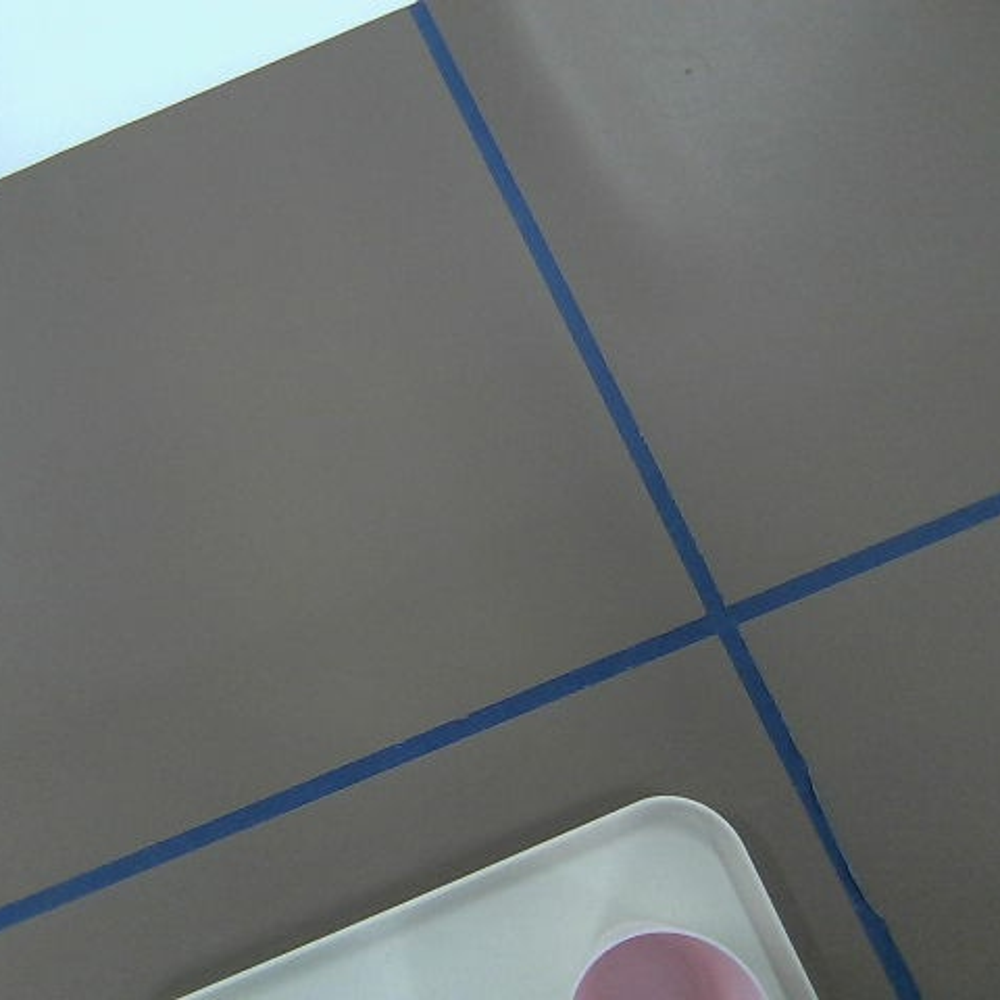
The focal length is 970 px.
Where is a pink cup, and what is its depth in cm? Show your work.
Pixel: (653, 963)
Edges: (590, 963), (742, 963)
Apparent size = 742 - 590 = 152 px
Actual size ~ 6.5 cm
Distance from the camera = focal length * actual size / apparent size = 970 * 6.5 / 152 = 41.5 cm
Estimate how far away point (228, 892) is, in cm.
46.1
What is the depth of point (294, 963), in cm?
44.4
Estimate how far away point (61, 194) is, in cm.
57.1
